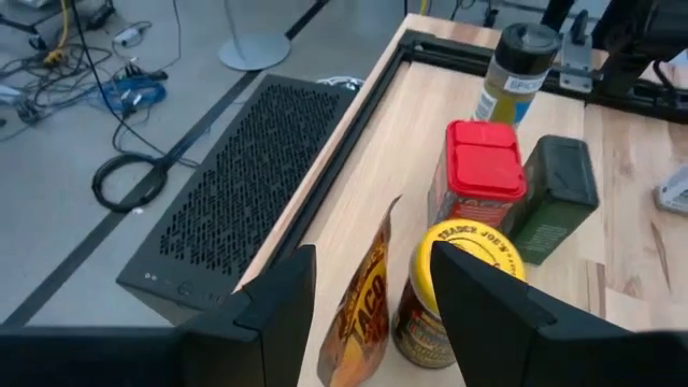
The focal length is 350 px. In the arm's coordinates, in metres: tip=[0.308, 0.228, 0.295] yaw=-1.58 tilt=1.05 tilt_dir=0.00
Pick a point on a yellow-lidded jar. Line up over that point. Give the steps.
Yellow-lidded jar: at (419, 333)
Going straight down, the gripper lands at: (367, 376)
Offset right in the picture ≈ 0.027 m
Offset up in the picture ≈ 0.008 m
Picture right, in the arm's axes = (cos(yaw), sin(yaw)) = (cos(-1.58), sin(-1.58)) = (-0.009, -1.000)
Picture up, in the arm's axes = (-sin(yaw), cos(yaw)) = (1.000, -0.009)
Move = offset right × picture right + offset up × picture up = 0.027 × (-0.009, -1.000) + 0.008 × (1.000, -0.009) = (0.008, -0.027) m
New position = tip + move = (0.308, 0.228) + (0.008, -0.027) = (0.316, 0.201) m
Length of the move = √(0.008² + (-0.027)²) = 0.028 m
Lined up before the move (within 0.02 m)? 0.028 ≥ 0.02, so no
